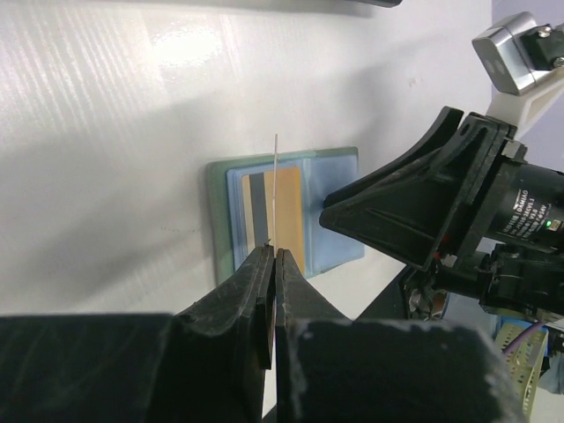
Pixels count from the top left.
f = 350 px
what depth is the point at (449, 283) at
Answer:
43.5 cm
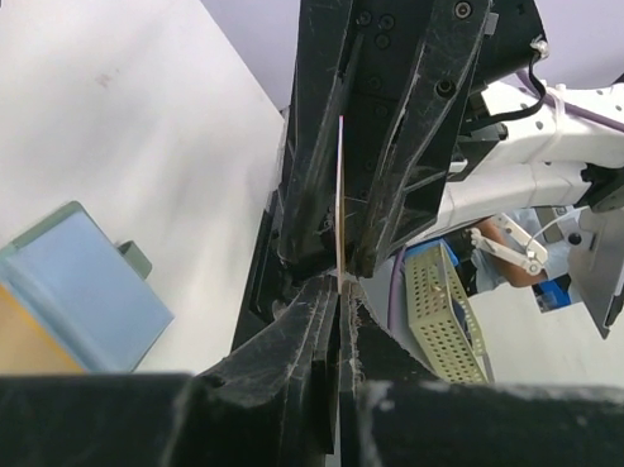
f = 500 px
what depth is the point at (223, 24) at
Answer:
67.9 cm
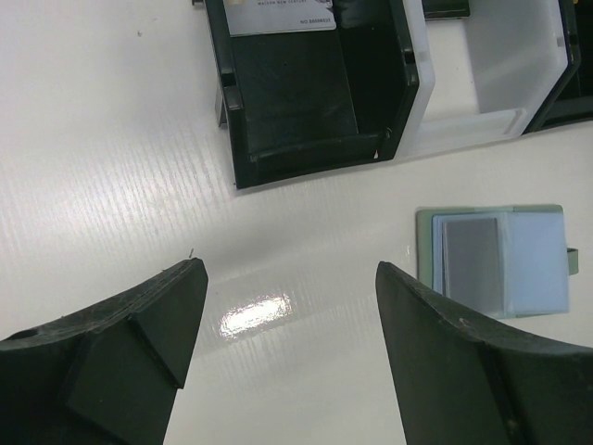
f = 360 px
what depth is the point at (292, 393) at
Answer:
28.6 cm
